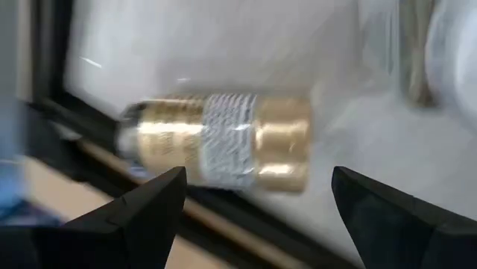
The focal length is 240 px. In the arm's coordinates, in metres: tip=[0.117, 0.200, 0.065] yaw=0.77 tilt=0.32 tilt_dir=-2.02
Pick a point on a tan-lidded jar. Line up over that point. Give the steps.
Tan-lidded jar: pixel (216, 142)
Going straight down, the gripper lands at: (269, 161)
Gap right in the picture ≈ -0.028 m
Gap up in the picture ≈ 0.007 m
Picture right, in the arm's axes = (cos(yaw), sin(yaw)) = (cos(0.77), sin(0.77)) = (0.718, 0.696)
Picture up, in the arm's axes = (-sin(yaw), cos(yaw)) = (-0.696, 0.718)
Move = gap right × picture right + gap up × picture up = -0.028 × (0.718, 0.696) + 0.007 × (-0.696, 0.718) = (-0.025, -0.014) m
New position = tip + move = (0.117, 0.200) + (-0.025, -0.014) = (0.092, 0.186) m
Distance to move = √((-0.025)² + (-0.014)²) = 0.029 m
Lined up before the move (within 0.02 m)? 0.029 ≥ 0.02, so no
